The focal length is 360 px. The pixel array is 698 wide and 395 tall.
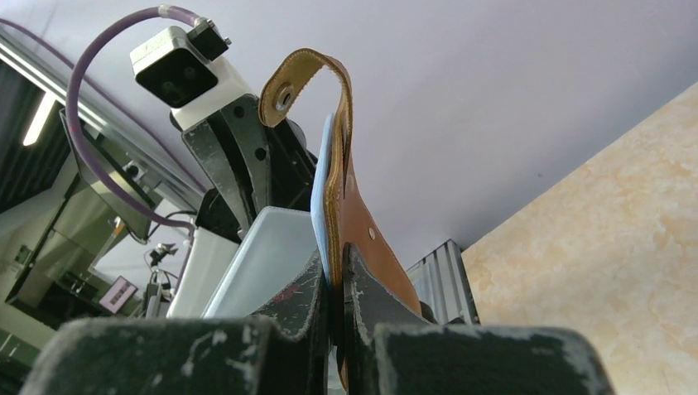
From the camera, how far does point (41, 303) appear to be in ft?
13.102

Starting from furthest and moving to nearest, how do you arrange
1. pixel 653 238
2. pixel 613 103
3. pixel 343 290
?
pixel 613 103 → pixel 653 238 → pixel 343 290

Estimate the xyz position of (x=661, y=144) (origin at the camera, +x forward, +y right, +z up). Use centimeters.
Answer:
(49.7, 43.8, 7.4)

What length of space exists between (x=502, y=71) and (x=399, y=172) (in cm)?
24.6

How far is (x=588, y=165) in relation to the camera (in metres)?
0.585

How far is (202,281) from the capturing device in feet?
1.365

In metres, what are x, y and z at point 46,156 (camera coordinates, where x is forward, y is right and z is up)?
(3.642, -3.111, 0.418)

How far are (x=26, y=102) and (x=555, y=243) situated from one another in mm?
3903

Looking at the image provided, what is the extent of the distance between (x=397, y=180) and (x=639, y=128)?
0.395 meters

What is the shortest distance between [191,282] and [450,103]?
1.611ft

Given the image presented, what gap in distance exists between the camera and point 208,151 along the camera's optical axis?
0.803 ft

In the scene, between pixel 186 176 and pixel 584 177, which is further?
pixel 186 176

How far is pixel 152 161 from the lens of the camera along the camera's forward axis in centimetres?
71.9

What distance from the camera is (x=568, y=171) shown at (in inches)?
25.70

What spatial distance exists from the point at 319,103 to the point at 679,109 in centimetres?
55.0

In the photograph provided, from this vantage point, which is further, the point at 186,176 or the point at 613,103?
the point at 186,176

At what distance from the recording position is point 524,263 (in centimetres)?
55.0

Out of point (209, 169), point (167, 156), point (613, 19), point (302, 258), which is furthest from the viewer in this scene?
point (167, 156)

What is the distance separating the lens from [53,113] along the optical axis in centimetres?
329.9

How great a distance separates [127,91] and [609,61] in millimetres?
845

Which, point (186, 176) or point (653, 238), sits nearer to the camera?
point (653, 238)

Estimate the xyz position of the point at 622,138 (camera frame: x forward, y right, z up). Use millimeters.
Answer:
(563, 434, 93)

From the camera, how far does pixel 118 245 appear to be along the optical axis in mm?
3517
